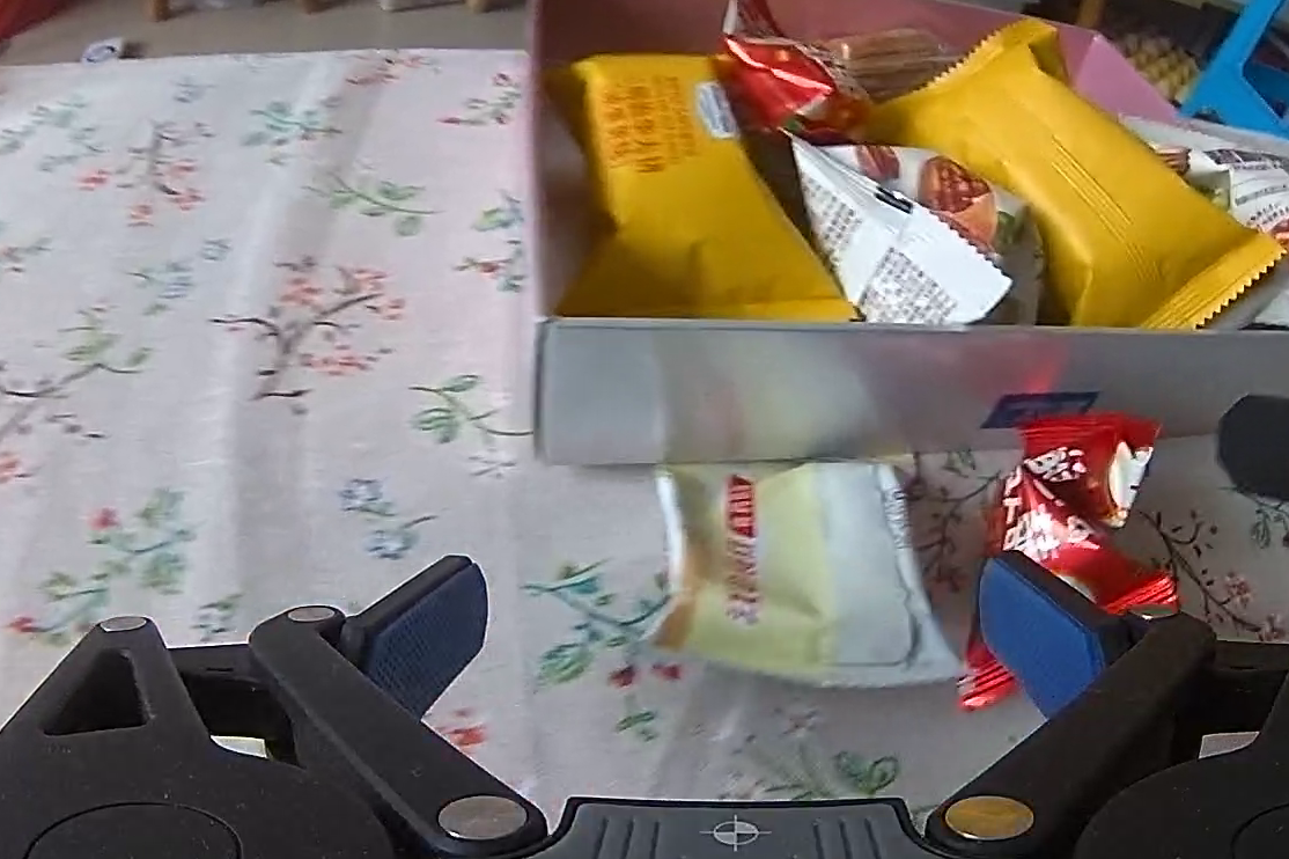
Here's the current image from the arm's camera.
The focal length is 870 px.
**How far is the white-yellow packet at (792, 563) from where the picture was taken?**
around 16.8 cm

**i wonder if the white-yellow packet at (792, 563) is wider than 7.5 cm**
nope

